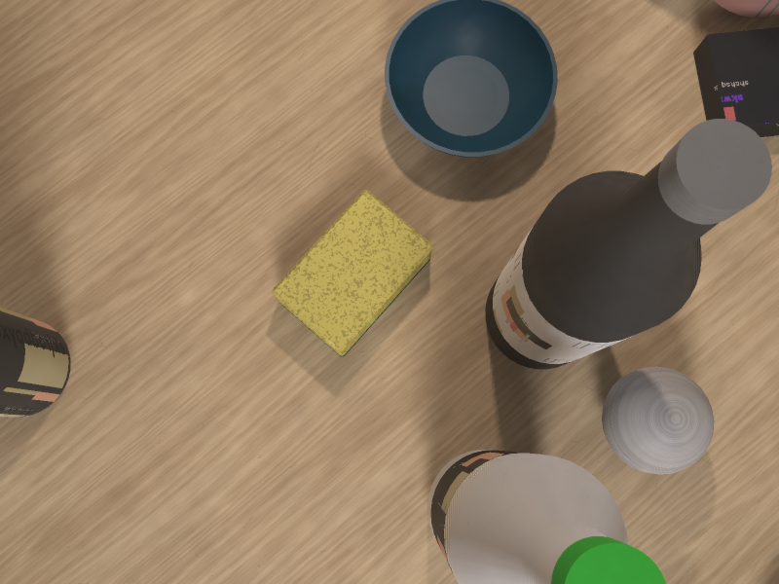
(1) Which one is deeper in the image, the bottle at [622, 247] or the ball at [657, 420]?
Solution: the ball
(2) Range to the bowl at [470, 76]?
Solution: 0.572 m
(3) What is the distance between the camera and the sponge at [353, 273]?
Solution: 0.513 m
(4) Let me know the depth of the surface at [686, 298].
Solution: 0.354 m
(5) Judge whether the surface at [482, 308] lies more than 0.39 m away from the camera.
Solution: yes
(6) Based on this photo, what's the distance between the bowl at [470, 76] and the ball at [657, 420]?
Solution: 0.273 m
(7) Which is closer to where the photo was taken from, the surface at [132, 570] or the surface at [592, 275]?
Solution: the surface at [592, 275]
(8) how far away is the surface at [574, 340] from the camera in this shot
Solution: 0.396 m
